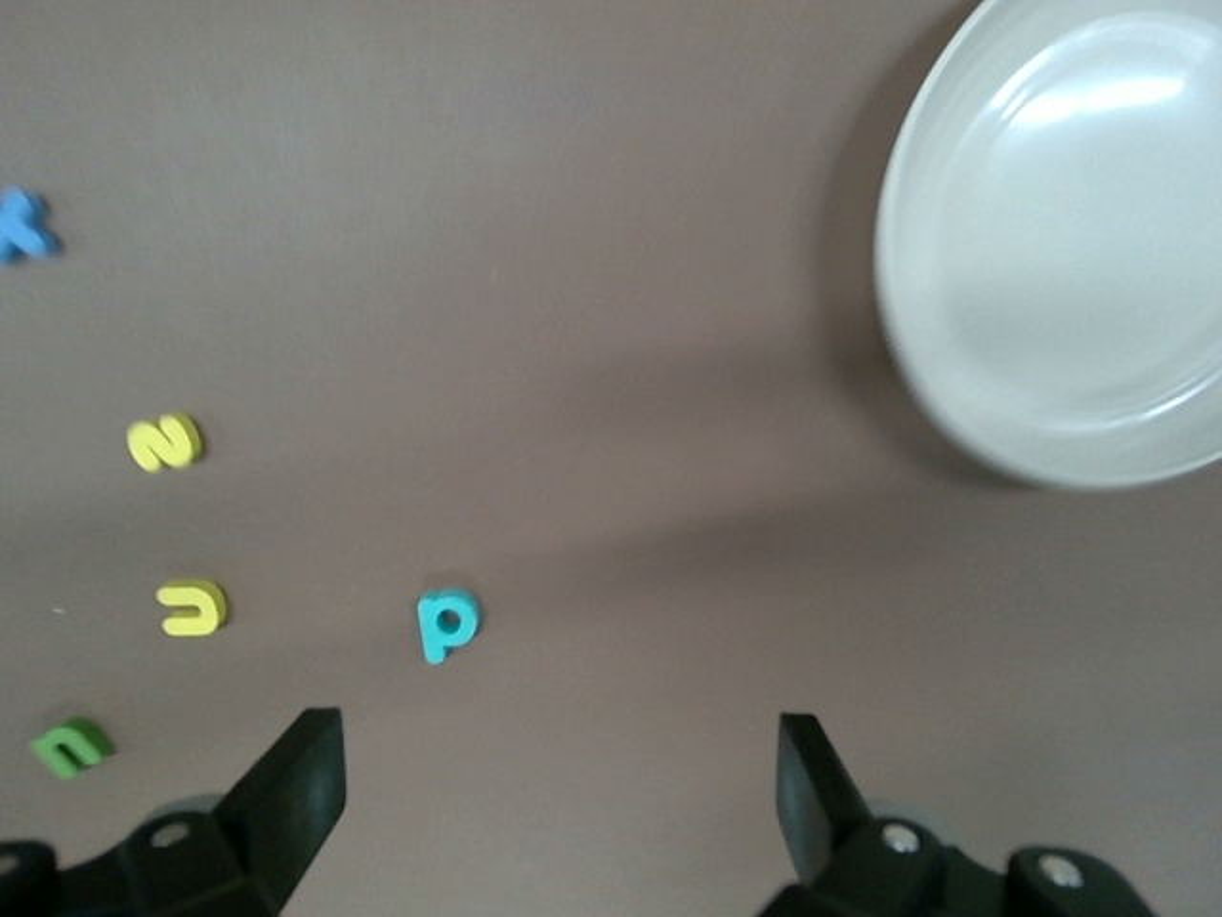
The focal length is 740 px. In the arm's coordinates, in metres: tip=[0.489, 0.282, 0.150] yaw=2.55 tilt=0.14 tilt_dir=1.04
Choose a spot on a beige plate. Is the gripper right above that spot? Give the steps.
Beige plate: at (1070, 249)
Spot straight below the gripper: (583, 511)
Error right in the picture ≈ 0.189 m
Error up in the picture ≈ 0.106 m
Picture right, in the arm's axes = (cos(yaw), sin(yaw)) = (cos(2.55), sin(2.55)) = (-0.830, 0.558)
Picture up, in the arm's axes = (-sin(yaw), cos(yaw)) = (-0.558, -0.830)
Move = error right × picture right + error up × picture up = 0.189 × (-0.830, 0.558) + 0.106 × (-0.558, -0.830) = (-0.216, 0.017) m
Goal = tip + move = (0.489, 0.282) + (-0.216, 0.017) = (0.273, 0.299) m
Length of the move = √((-0.216)² + 0.017²) = 0.217 m
Lined up (within 0.02 m)? 0.217 ≥ 0.02, so no
